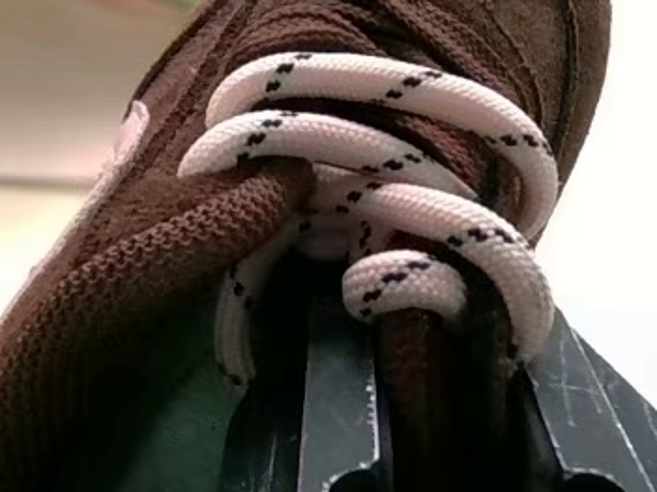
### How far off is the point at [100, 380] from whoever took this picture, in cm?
6.8 centimeters

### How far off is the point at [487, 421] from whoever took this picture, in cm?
6.7 centimeters

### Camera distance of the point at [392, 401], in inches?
2.6 inches

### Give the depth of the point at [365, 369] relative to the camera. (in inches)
2.6 inches

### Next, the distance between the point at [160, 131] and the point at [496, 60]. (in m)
0.039 meters

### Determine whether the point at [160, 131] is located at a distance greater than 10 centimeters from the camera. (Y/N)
N

